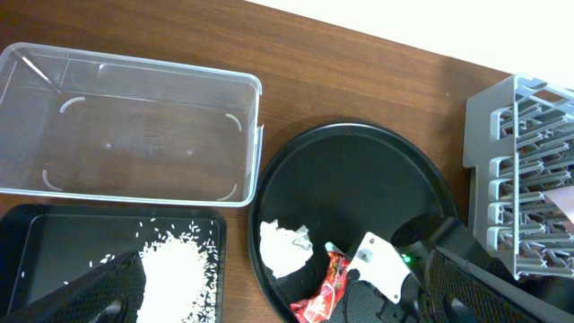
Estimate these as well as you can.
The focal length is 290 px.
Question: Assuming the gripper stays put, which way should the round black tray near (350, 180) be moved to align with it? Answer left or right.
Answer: left

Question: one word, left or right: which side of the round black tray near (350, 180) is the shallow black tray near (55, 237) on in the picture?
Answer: left

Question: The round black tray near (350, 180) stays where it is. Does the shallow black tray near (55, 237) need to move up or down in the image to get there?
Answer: up

